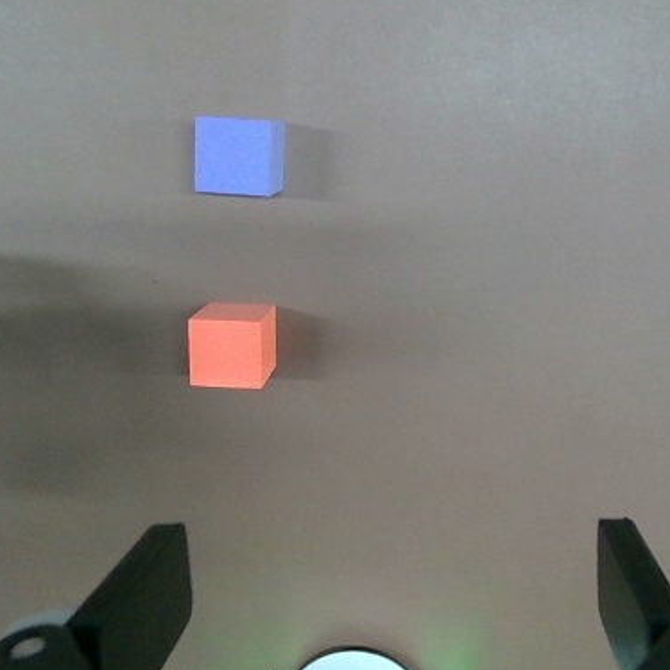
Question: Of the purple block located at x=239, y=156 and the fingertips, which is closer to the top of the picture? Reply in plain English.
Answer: The purple block located at x=239, y=156 is nearer the top of the picture than the fingertips.

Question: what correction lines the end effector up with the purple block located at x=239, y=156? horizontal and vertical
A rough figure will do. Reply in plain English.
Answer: For a straight-on approach to the purple block located at x=239, y=156, shift the end effector 15 cm to the left and 11 cm up.

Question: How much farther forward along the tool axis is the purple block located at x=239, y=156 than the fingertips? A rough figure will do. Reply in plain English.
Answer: Ignoring sideways offset, the purple block located at x=239, y=156 is ahead of the fingertips along the gripper's axis by 41 cm.

